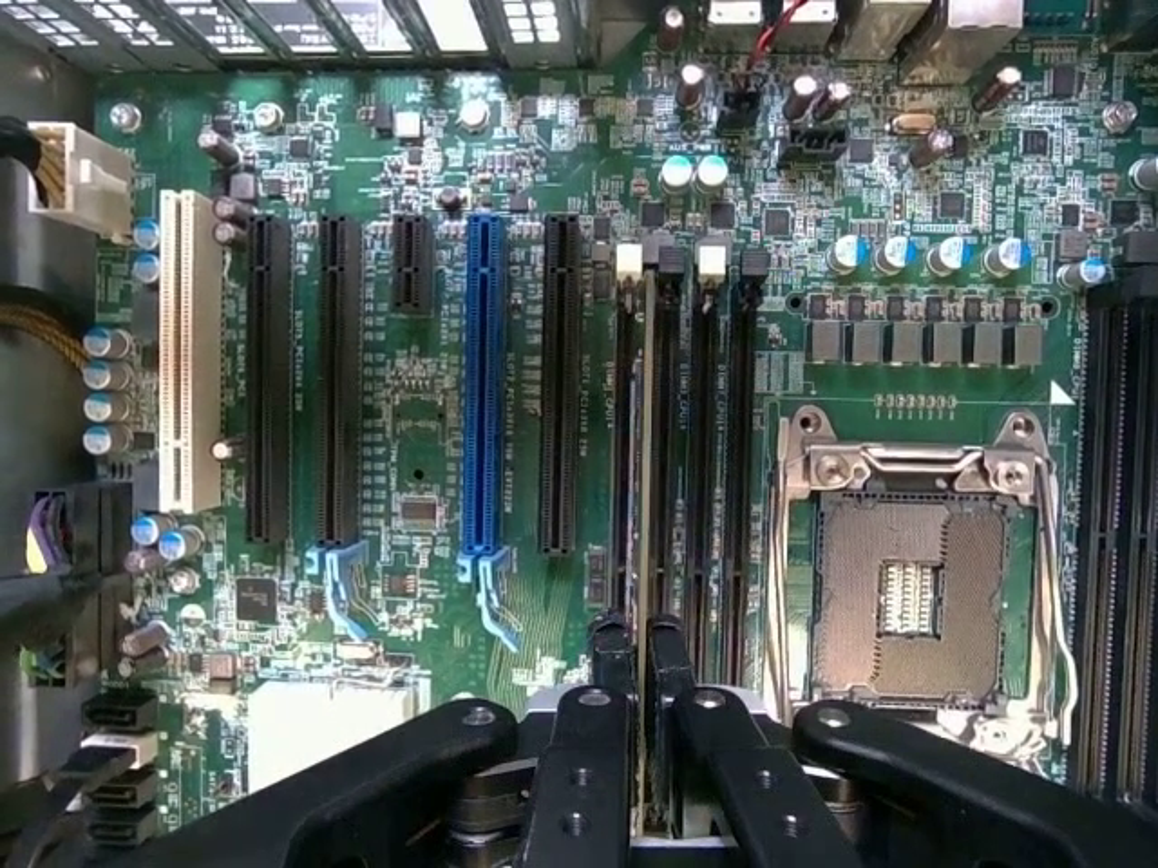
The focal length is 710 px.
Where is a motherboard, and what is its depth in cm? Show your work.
Location: (697, 335)
Edge pixels: (93, 444), (1083, 390)
Size in pixels = √((1083 − 93)² + (444 − 390)²) = 991 px
True size ≈ 27.1 cm
Distance = focal length × true size / size in pixels = 710 × 27.1 / 991 = 19.4 cm
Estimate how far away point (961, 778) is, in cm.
8.7
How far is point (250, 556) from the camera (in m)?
0.205
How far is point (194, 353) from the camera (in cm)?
19.0
